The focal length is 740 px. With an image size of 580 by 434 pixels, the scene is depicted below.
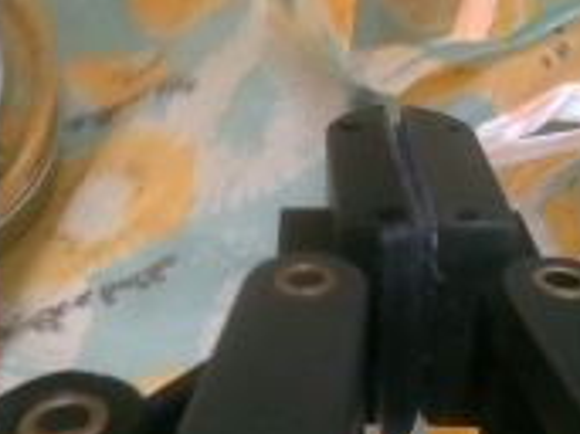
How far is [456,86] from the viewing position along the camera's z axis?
6.03 inches

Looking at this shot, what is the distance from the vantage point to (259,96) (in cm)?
17.5

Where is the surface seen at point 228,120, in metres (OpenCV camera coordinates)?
(-0.014, -0.022, 0.171)

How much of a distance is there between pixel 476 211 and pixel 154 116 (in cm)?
10.2

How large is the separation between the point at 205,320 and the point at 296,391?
0.294ft

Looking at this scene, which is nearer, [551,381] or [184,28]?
[551,381]

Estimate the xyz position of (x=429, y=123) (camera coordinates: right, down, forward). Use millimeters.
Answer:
(22, -14, 113)

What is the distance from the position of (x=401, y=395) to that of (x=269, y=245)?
74 mm

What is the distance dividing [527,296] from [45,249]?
10.9cm

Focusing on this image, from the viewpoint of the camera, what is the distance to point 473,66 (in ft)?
0.502

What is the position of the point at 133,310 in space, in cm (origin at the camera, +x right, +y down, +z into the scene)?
(-3.1, 1.9, 15.1)

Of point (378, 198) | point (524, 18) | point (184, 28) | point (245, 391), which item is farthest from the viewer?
point (184, 28)

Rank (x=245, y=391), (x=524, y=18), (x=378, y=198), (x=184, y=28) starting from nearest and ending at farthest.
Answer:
1. (x=245, y=391)
2. (x=378, y=198)
3. (x=524, y=18)
4. (x=184, y=28)

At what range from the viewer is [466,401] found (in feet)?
0.294

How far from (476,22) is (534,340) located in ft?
0.327

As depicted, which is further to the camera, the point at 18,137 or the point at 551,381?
the point at 18,137

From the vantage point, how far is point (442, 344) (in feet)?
0.292

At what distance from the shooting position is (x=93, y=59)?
0.179 metres

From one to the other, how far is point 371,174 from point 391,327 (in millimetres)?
22

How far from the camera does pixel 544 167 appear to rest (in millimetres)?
152

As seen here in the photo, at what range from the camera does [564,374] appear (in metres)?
0.064

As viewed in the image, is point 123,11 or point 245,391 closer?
point 245,391

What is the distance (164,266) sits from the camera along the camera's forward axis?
0.155m
